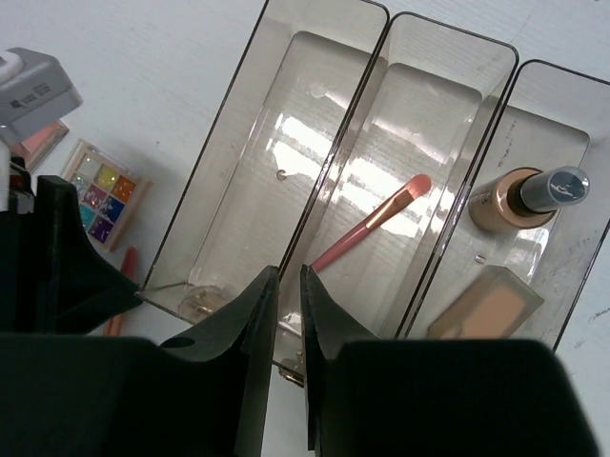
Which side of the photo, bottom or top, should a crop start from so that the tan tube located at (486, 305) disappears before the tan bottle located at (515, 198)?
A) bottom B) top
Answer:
A
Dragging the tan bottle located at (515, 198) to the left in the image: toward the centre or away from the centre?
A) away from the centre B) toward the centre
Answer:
B
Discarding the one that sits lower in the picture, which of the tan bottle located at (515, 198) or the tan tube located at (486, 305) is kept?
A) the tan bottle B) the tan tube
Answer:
A
